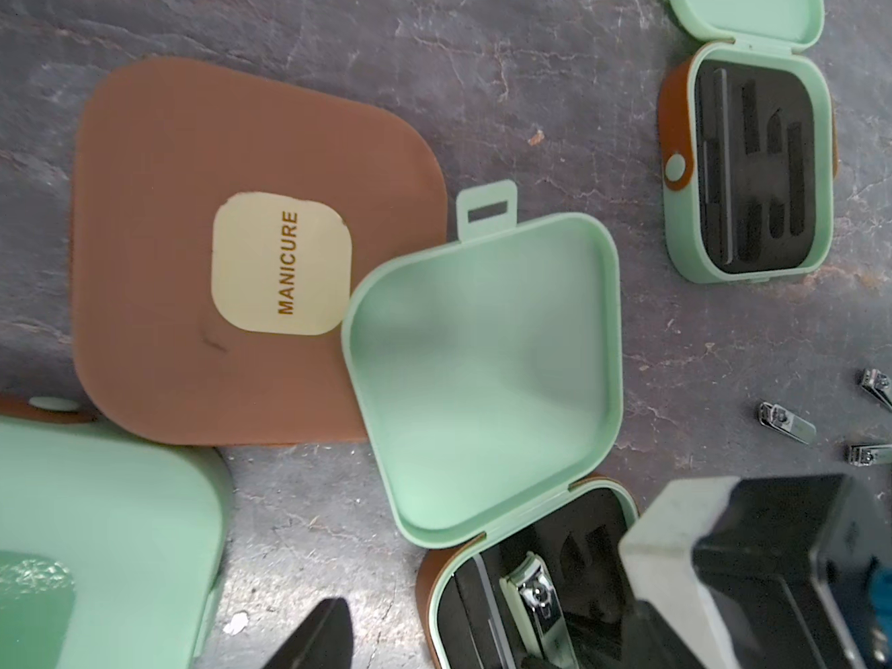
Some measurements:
What's the left-right separation from the fingertips to the closed case near 5,540?
(A) left by 12.6 centimetres
(B) right by 12.6 centimetres
A
The gripper tips — how far from the open lid near 480,372?
(A) 20.3 centimetres
(B) 10.3 centimetres
(C) 2.7 centimetres
(D) 5.2 centimetres
B
How far forward must the end effector still travel before its fingertips draw even with the brown case near 251,154?
(A) 4.5 centimetres
(B) 2.3 centimetres
(C) 8.7 centimetres
C
Operator question: is the brown case near 251,154 to the gripper's left in this view?
(A) Yes
(B) No
A
Up or down, going by the wrist camera, to point the end effector at the brown case near 251,154?
(A) up
(B) down
A
Compute the distance along the gripper's forward axis from the finger tips to the closed case near 5,540.
(A) 2.5 centimetres
(B) 4.7 centimetres
A
